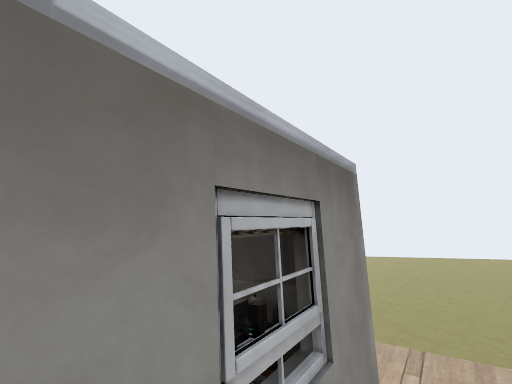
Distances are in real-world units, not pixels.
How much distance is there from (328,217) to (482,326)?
1405.2 cm

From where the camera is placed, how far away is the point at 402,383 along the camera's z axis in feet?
9.695

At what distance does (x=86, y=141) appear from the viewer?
0.559m

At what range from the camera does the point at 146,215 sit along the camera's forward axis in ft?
2.133

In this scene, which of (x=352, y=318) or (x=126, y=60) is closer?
(x=126, y=60)

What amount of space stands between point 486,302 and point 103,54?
19.513 metres

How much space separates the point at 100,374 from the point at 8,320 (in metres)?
0.210

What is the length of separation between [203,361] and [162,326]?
19.2 centimetres

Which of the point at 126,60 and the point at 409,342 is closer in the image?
the point at 126,60

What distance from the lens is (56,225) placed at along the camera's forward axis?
19.58 inches

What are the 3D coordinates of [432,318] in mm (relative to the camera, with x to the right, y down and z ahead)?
(8281, 5935, 11952)

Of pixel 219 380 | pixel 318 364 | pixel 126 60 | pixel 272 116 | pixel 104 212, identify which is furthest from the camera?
pixel 318 364

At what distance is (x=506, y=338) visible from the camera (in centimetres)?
963.4

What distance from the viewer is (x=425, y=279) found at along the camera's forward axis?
19941 millimetres

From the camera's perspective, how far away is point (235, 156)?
0.969m

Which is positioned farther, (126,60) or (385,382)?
(385,382)

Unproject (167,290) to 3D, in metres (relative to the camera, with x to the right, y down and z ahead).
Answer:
(-0.233, 0.260, 0.671)

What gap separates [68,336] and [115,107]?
0.502 meters

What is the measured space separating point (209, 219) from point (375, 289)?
19.996 meters

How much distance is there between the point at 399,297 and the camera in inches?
611.38

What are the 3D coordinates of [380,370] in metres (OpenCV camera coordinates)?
(1.582, 2.268, 3.237)

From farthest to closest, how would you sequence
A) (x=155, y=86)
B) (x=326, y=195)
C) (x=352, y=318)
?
(x=352, y=318) → (x=326, y=195) → (x=155, y=86)

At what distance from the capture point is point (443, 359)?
3420 millimetres
